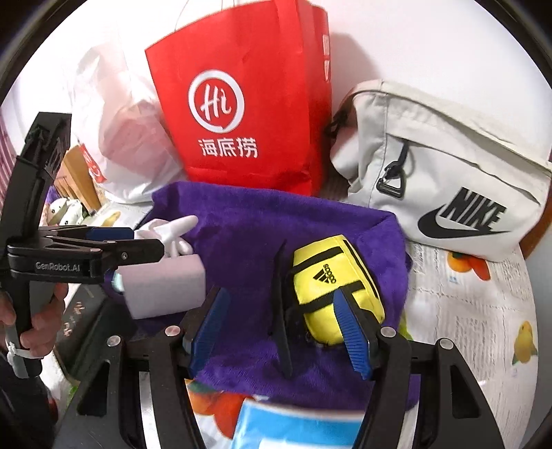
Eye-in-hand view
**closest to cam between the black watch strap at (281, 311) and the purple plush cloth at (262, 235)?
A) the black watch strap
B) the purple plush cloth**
A

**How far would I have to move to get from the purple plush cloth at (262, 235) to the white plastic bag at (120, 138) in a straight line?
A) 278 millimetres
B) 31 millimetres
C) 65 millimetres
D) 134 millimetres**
A

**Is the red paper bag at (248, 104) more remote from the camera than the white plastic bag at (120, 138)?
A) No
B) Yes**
A

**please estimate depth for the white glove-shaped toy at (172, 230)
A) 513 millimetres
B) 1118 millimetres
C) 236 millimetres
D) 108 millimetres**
C

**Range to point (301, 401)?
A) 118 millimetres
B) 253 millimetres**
A

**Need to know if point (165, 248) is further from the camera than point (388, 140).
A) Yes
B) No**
A

